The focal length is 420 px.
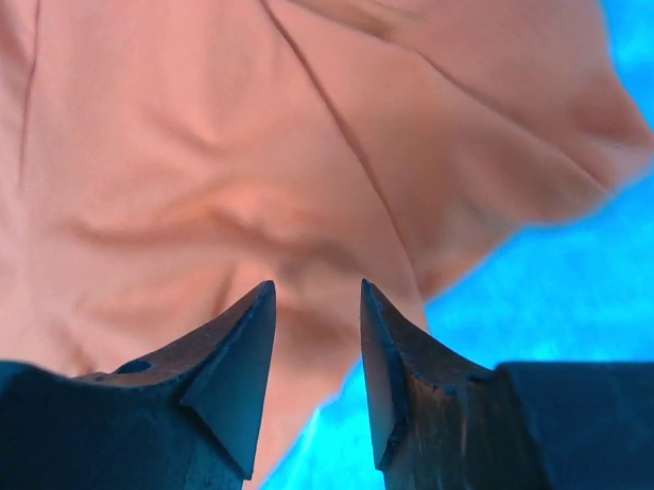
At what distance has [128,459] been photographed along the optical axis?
5.3cm

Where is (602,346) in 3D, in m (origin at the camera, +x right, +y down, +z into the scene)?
(0.129, 0.047, 0.192)

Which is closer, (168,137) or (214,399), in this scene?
(214,399)

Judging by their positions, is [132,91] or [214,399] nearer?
[214,399]

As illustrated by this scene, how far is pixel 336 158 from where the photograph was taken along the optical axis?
0.16m

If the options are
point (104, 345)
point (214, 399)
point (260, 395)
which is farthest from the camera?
point (104, 345)

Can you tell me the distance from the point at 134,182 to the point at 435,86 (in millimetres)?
119

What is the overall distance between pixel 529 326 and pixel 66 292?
204 mm

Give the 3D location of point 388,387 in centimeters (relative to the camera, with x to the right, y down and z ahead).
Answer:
(1.1, 2.5, 7.4)

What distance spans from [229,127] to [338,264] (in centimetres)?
6.8

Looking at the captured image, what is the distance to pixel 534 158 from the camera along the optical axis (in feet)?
0.51

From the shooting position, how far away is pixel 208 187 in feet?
0.53

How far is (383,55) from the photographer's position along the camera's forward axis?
14.3 cm

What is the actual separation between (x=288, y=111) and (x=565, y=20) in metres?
0.10

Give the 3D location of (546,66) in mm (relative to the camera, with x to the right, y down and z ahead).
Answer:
(76, -62, 141)

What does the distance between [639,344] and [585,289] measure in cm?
4.4

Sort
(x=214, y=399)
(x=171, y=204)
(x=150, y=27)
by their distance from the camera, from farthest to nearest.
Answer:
(x=171, y=204)
(x=150, y=27)
(x=214, y=399)

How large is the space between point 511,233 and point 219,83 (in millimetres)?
128

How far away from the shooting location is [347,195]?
0.16 meters

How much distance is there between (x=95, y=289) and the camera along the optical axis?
175 millimetres

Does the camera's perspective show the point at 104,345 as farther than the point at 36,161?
Yes

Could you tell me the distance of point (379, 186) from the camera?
163 millimetres

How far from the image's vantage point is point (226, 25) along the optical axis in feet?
0.46
